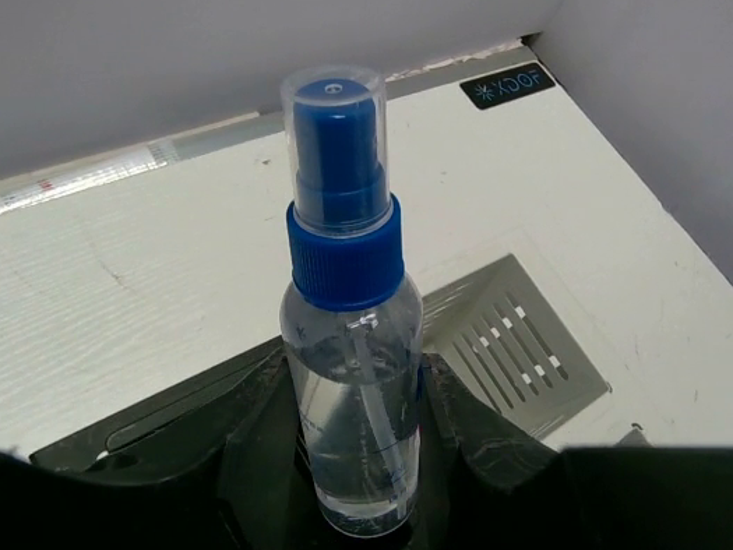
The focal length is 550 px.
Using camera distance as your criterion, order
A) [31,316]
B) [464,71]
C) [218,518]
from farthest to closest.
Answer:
[464,71]
[31,316]
[218,518]

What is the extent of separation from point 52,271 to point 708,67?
0.541 meters

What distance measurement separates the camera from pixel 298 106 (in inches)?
3.60

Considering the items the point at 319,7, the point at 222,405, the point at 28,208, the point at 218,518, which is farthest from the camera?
the point at 319,7

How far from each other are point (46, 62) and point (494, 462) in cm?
34.3

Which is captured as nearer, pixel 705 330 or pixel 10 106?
pixel 10 106

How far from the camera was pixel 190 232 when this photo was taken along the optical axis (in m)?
0.362

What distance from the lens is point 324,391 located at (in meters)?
0.125

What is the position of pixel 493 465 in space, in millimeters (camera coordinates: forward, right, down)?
(72, 17, 25)

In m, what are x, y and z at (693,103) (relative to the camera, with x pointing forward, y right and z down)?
(0.501, 0.301, -0.157)

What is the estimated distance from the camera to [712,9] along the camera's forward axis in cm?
46.3

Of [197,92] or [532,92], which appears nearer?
[197,92]

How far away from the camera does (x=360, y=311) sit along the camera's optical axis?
4.47 inches

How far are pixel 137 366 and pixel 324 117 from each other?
265 millimetres

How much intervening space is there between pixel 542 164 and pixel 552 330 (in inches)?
10.99

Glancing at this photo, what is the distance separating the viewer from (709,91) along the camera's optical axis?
19.15 inches

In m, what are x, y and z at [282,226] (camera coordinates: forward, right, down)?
(0.382, -0.058, -0.033)

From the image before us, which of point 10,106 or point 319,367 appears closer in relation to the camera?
point 319,367

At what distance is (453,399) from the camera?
10.4 centimetres

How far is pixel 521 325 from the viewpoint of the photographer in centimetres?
26.2

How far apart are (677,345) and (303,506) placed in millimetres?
368

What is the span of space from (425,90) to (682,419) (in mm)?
343

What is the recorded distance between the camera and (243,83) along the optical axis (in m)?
0.417
